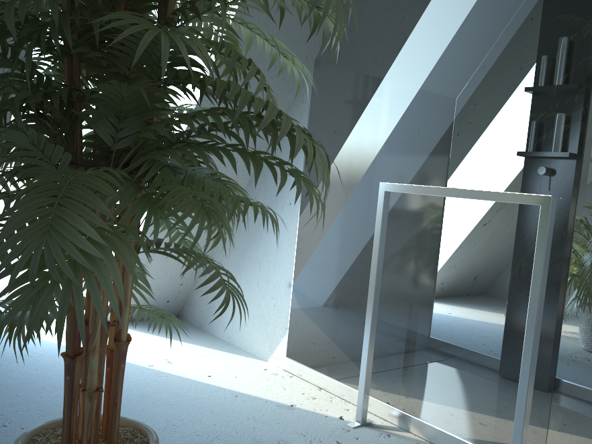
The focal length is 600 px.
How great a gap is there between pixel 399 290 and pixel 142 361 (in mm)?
1186

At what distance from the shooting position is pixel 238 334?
2943 millimetres

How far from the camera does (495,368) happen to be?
182cm

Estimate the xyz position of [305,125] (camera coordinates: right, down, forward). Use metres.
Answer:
(0.04, -0.42, 2.59)

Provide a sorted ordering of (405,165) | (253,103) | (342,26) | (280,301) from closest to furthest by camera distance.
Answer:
(342,26) < (253,103) < (405,165) < (280,301)

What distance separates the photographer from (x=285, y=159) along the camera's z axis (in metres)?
2.69

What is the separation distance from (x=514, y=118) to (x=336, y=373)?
3.94ft

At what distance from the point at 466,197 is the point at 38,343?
202 cm

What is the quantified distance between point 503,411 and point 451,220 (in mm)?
616

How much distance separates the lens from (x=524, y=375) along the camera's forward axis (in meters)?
1.61

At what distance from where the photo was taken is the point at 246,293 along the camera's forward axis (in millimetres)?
2899

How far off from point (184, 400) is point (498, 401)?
1.10 m

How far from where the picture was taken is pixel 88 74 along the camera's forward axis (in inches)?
47.9

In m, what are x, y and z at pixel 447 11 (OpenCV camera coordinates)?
(0.51, -0.71, 2.01)

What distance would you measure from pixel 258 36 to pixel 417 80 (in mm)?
816

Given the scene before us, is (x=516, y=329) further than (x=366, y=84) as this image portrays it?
No

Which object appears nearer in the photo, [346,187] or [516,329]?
[516,329]

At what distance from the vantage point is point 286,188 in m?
2.68

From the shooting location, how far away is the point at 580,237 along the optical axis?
8.64ft

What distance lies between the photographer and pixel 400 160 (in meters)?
2.15

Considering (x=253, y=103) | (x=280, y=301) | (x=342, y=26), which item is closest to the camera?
(x=342, y=26)

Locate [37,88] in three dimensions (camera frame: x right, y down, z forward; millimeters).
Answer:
(-471, -243, 1099)

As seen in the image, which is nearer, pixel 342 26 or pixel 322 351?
pixel 342 26
